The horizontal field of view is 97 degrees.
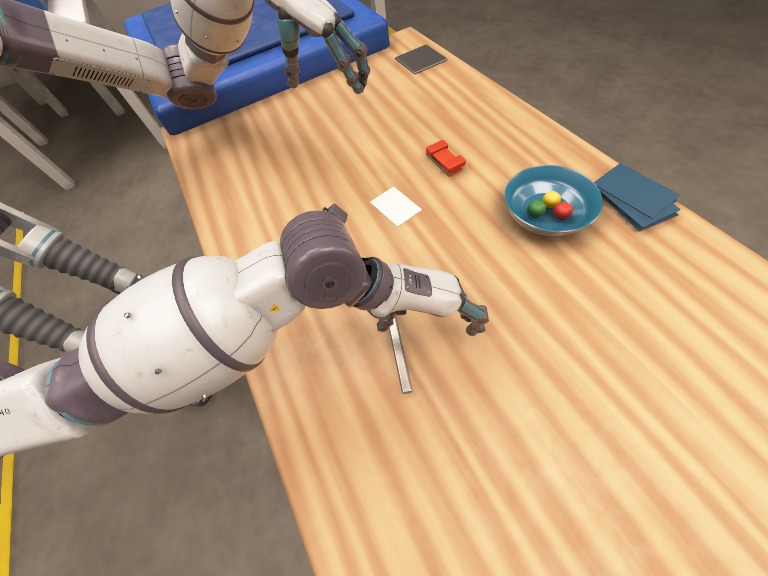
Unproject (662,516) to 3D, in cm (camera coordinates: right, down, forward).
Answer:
(35.9, 29.4, 43.8)

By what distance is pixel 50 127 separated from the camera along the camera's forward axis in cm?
257.3

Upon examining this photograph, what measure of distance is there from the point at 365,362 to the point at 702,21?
342.2cm

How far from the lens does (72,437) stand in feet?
1.14

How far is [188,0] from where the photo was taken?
0.60m

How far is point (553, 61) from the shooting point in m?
2.28

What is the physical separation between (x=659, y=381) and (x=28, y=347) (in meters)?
2.34

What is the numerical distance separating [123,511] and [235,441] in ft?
1.39

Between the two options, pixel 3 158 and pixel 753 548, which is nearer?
pixel 753 548

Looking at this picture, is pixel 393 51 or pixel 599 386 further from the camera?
pixel 393 51

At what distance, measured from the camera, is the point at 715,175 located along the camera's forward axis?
1.65m

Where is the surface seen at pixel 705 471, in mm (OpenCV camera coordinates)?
(432, 247, 457)

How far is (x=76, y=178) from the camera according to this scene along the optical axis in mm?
2210

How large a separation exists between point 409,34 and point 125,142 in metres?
2.24

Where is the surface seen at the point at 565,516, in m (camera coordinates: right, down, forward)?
(0.240, 0.302, 0.449)

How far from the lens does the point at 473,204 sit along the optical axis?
29.13 inches

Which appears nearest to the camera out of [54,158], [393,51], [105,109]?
[393,51]

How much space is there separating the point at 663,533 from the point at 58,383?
2.344 ft

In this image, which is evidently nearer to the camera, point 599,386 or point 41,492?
point 599,386

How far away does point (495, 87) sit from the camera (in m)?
0.95

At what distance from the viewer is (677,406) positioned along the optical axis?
50.0 centimetres

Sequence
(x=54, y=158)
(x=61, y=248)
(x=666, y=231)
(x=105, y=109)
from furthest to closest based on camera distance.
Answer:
(x=105, y=109), (x=54, y=158), (x=61, y=248), (x=666, y=231)

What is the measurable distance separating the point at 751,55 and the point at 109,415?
3.44m
